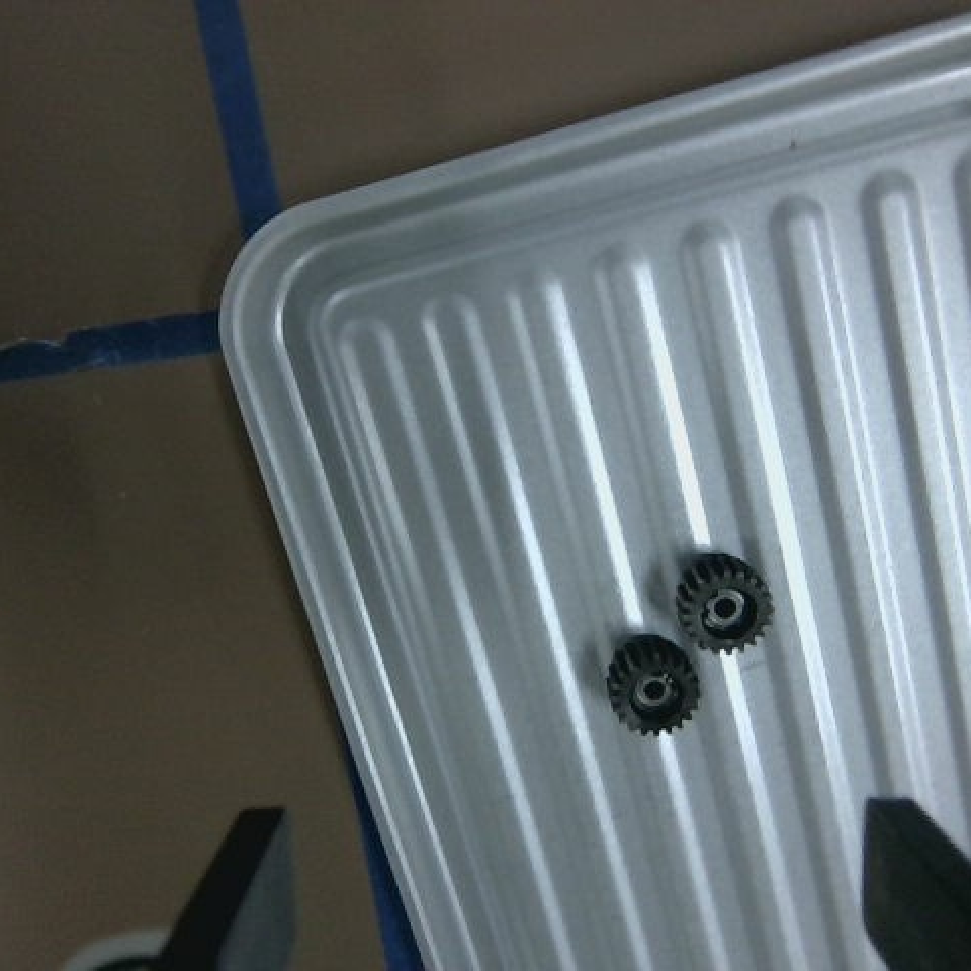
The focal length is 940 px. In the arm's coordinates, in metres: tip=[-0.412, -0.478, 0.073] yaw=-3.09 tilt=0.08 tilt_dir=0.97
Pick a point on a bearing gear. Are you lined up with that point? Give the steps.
Bearing gear: at (652, 682)
Going straight down, the gripper lands at: (564, 666)
Gap right in the picture ~ 0.021 m
Gap up in the picture ~ -0.002 m
Picture right, in the arm's axes = (cos(yaw), sin(yaw)) = (cos(-3.09), sin(-3.09)) = (-0.999, -0.052)
Picture up, in the arm's axes = (-sin(yaw), cos(yaw)) = (0.052, -0.999)
Move = gap right * picture right + gap up * picture up = 0.021 * (-0.999, -0.052) + (-0.002) * (0.052, -0.999) = (-0.021, 0.001) m
Goal = tip + move = (-0.412, -0.478) + (-0.021, 0.001) = (-0.433, -0.477) m
Distance to move = sqrt((-0.021)**2 + 0.001**2) = 0.021 m
Lined up (within 0.02 m)? 0.021 >= 0.02, so no
